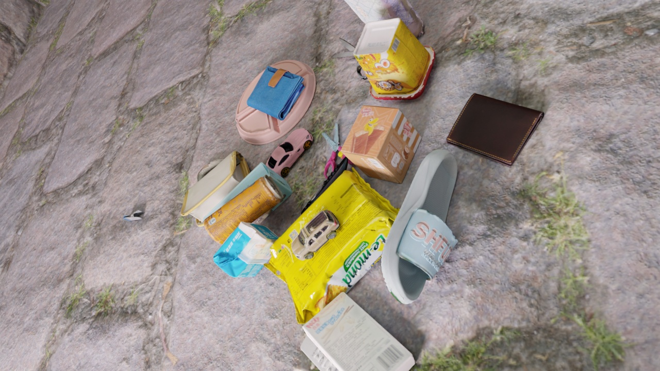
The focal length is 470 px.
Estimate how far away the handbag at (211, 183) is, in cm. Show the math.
Edges: (239, 152), (182, 216)
Physical size across the view ~ 19.0 cm
Size in the image = sqrt((239 - 182)**2 + (216 - 152)**2) = 86 px
Depth = focal length * physical size / size in the image = 470 * 19.0 / 86 = 103.8 cm
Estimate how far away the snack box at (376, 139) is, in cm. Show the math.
Edges: (397, 108), (367, 175)
Physical size across the view ~ 12.5 cm
Size in the image = sqrt((397 - 367)**2 + (175 - 108)**2) = 73 px
Depth = focal length * physical size / size in the image = 470 * 12.5 / 73 = 80.5 cm
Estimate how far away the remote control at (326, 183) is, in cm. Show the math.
Edges: (349, 161), (302, 210)
Physical size across the view ~ 12.4 cm
Size in the image = sqrt((349 - 302)**2 + (210 - 161)**2) = 68 px
Depth = focal length * physical size / size in the image = 470 * 12.4 / 68 = 85.7 cm
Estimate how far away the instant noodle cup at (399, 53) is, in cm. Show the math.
Edges: (395, 17), (395, 99)
Physical size across the view ~ 14.9 cm
Size in the image = 99 - 17 = 82 px
Depth = focal length * physical size / size in the image = 470 * 14.9 / 82 = 85.4 cm
